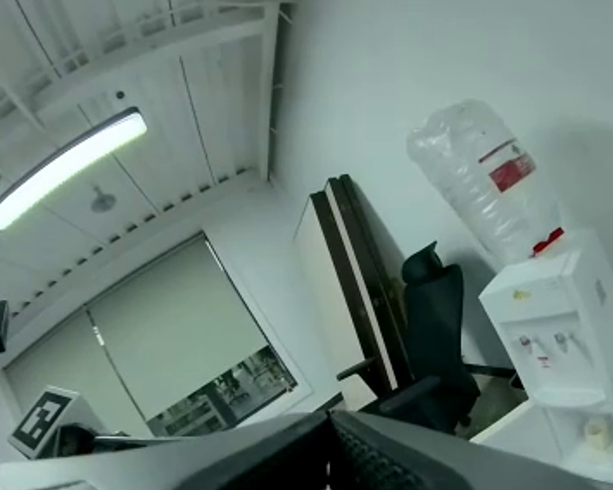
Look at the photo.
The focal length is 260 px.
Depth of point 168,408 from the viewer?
I'd estimate 228.9 cm.
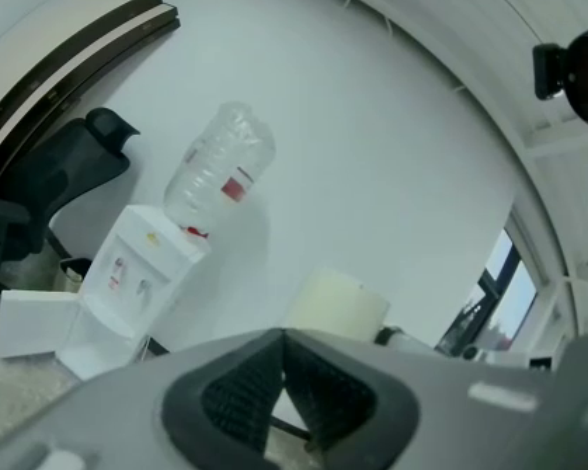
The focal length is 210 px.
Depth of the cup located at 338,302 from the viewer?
I'd estimate 16.9 cm.
